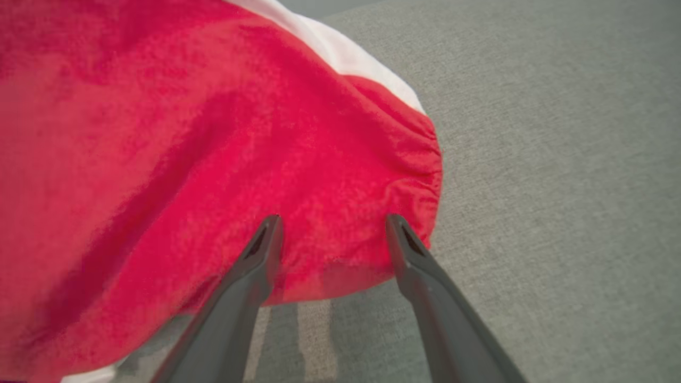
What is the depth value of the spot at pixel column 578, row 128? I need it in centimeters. About 14.1 centimetres from the camera.
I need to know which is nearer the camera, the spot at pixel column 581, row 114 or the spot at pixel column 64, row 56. Going with the spot at pixel column 64, row 56.
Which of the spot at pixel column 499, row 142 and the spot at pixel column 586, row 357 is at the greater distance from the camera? The spot at pixel column 499, row 142.
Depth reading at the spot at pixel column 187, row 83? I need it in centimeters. Close to 10.5 centimetres.
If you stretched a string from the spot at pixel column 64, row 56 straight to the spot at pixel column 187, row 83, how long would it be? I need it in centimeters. Estimated: 6.1 centimetres.
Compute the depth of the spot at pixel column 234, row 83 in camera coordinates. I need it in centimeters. I'd say 10.5 centimetres.
